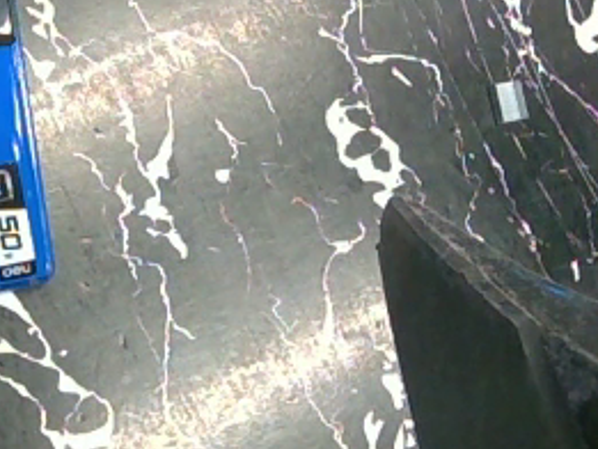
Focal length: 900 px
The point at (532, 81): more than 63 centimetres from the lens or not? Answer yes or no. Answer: no
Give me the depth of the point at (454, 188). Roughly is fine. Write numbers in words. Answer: forty centimetres
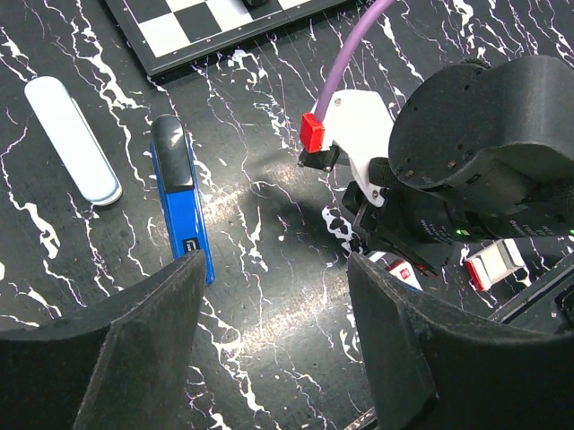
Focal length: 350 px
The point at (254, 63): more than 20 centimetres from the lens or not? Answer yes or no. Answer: yes
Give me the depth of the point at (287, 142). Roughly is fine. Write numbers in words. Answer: thirty-seven centimetres
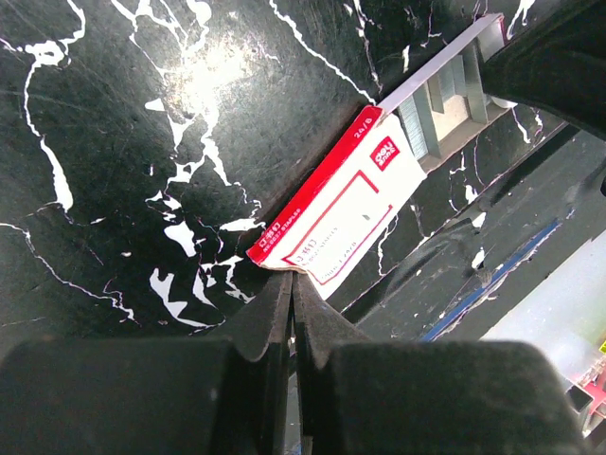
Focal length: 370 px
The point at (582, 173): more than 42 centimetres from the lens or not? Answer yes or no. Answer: no
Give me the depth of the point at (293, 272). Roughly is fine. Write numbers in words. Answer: thirteen centimetres
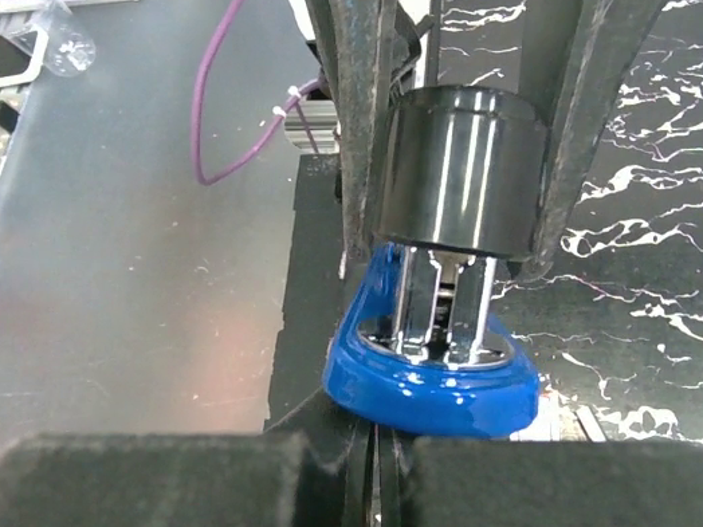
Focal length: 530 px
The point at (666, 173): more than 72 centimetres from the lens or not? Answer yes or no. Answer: no
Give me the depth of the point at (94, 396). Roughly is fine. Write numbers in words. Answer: fifty-two centimetres
